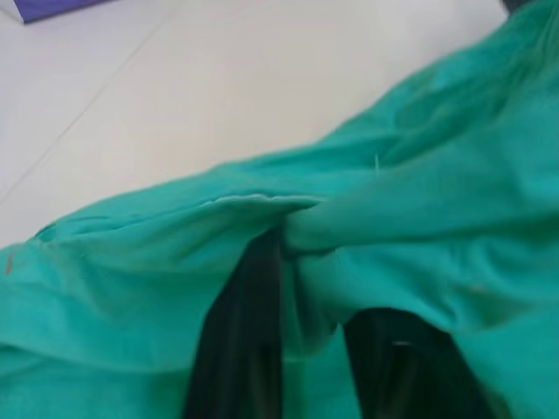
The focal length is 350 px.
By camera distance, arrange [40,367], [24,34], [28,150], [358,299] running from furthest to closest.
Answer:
1. [24,34]
2. [28,150]
3. [40,367]
4. [358,299]

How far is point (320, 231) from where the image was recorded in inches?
2.93

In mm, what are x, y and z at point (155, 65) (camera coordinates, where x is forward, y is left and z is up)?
(297, 109, 128)

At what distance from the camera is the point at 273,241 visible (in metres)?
0.071

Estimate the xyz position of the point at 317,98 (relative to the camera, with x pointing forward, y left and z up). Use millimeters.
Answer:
(273, -29, 90)

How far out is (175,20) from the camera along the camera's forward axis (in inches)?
14.09

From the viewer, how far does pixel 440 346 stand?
6.2 centimetres

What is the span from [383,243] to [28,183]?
21.6cm

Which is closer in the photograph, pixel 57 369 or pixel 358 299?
pixel 358 299

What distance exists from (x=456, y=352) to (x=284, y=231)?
0.041 meters

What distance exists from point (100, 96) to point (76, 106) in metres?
0.020

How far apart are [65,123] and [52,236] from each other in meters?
0.139

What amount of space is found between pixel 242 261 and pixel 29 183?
0.193 metres

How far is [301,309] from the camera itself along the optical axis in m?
0.075

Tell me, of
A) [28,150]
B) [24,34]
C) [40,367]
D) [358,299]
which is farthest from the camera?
[24,34]

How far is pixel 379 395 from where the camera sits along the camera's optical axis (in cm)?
6.4

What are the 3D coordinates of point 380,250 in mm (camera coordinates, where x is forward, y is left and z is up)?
(68, -20, -8)

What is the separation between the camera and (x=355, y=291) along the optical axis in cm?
6.4

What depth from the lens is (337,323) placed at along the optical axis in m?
0.069

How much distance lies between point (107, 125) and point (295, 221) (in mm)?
213

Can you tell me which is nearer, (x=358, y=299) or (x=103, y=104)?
(x=358, y=299)

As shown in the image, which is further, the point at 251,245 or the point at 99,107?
the point at 99,107

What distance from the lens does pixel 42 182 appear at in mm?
202
